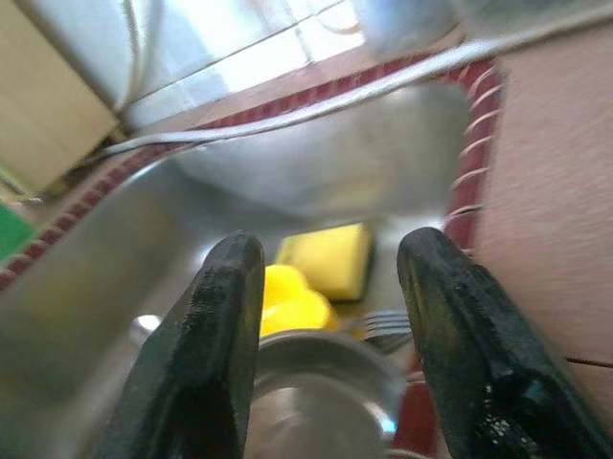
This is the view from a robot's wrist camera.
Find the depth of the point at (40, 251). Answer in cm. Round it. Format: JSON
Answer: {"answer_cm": 37}
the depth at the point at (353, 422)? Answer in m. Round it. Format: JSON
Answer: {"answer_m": 0.23}
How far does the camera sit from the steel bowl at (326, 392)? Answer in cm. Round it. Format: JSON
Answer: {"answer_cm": 24}
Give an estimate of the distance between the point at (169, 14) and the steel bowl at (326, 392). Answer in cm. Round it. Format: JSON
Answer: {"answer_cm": 38}
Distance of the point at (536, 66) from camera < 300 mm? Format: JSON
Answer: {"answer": true}
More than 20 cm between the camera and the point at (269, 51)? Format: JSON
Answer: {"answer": true}
